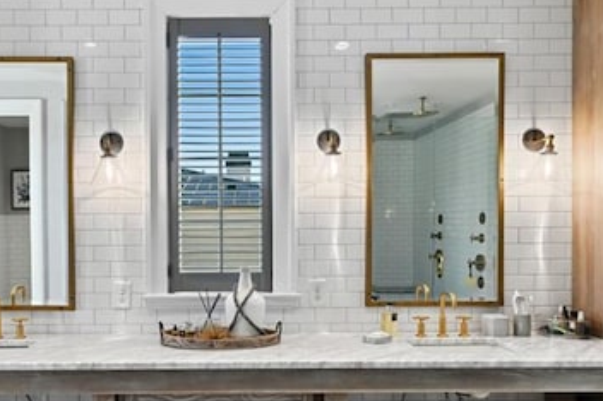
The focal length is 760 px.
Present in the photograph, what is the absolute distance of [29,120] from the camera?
11.8 feet

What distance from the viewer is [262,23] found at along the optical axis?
3.82 meters

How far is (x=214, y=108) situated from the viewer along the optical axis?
3.77 metres

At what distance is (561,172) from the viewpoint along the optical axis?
12.6 ft

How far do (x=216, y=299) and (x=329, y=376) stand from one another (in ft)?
2.50

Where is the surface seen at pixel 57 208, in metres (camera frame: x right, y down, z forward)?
(-1.18, 0.04, 3.59)

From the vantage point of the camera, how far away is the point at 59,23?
3.64 m

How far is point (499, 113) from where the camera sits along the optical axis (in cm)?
382

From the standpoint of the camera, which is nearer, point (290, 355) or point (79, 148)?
point (290, 355)

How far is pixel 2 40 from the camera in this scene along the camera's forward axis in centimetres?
361

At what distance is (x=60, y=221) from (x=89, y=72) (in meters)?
0.73

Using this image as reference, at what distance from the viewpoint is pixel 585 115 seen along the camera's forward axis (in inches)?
147

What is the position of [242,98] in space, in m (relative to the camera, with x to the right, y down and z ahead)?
(-0.30, -0.50, 3.79)

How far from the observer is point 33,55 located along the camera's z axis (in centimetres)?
363

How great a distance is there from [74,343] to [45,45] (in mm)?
1443

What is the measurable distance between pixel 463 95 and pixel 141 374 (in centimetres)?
204

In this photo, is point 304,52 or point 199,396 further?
point 304,52

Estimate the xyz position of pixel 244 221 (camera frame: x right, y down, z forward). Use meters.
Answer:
(-0.29, 0.11, 3.75)

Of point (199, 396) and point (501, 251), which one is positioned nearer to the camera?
point (199, 396)

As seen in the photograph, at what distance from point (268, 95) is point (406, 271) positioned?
3.60 ft

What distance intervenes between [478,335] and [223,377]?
139 centimetres
